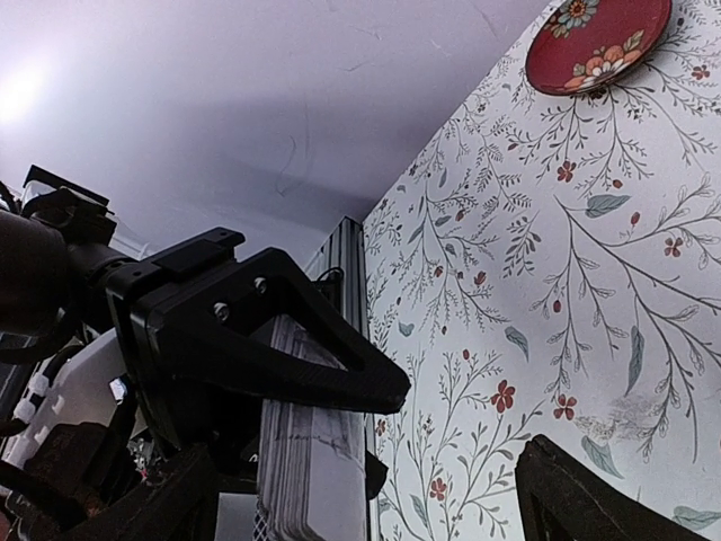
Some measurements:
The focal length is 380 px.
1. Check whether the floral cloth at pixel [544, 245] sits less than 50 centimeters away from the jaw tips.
yes
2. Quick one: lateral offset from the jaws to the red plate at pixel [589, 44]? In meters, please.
right: 0.20
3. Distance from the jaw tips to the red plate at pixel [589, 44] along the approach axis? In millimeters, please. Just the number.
249
